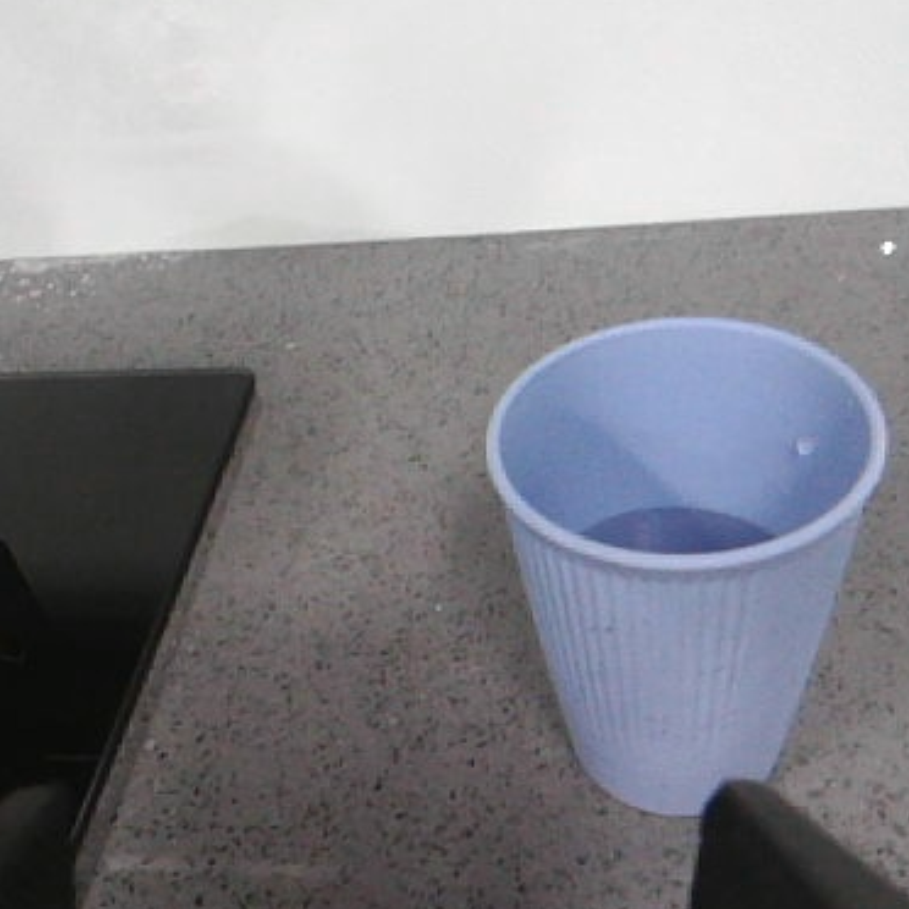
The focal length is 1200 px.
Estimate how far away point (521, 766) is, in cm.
32.9
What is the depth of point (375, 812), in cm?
32.5
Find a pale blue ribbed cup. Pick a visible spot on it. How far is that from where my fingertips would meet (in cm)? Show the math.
Where the fingertips would meet: at (411, 873), depth ≈ 11.7 cm
Pale blue ribbed cup: at (717, 448), depth ≈ 29.5 cm
Ahead = object depth - fingertip depth = 29.5 - 11.7 = 17.8 cm
Right of the fingertips ≈ 7.9 cm
Down from the fingertips ≈ -5.5 cm
Distance = √(ahead² + right² + down²) = √(17.8² + 7.9² + (-5.5)²) = 20.2 cm
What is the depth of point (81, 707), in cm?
36.0
